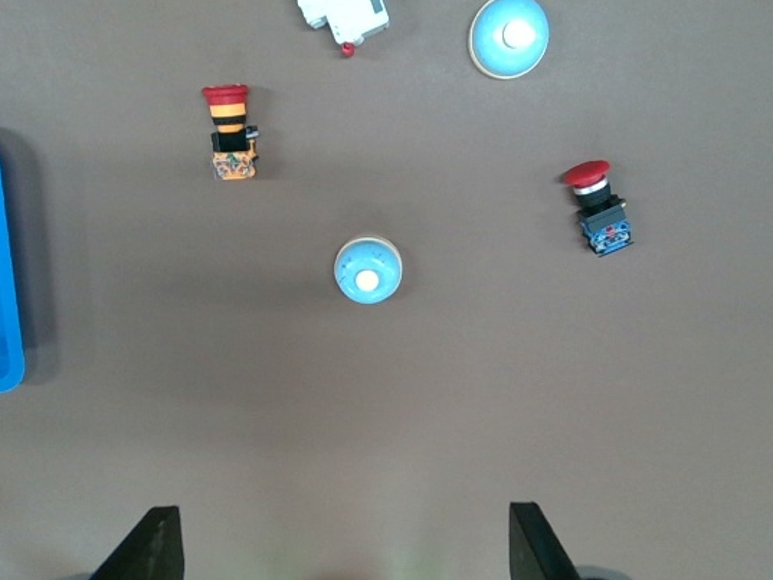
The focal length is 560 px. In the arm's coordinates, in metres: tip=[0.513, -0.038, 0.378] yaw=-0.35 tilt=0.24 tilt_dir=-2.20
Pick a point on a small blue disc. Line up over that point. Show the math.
Small blue disc: at (367, 266)
Going straight down, the gripper lands at: (392, 238)
Gap right in the picture ~ -0.020 m
Gap up in the picture ~ -0.018 m
Picture right, in the arm's axes = (cos(yaw), sin(yaw)) = (cos(-0.35), sin(-0.35)) = (0.939, -0.343)
Picture up, in the arm's axes = (-sin(yaw), cos(yaw)) = (0.343, 0.939)
Move = gap right * picture right + gap up * picture up = -0.020 * (0.939, -0.343) + (-0.018) * (0.343, 0.939) = (-0.025, -0.010) m
Goal = tip + move = (0.513, -0.038) + (-0.025, -0.010) = (0.488, -0.048) m
Distance to move = sqrt((-0.025)**2 + (-0.010)**2) = 0.027 m
Lined up before the move (within 0.02 m)? 0.027 >= 0.02, so no
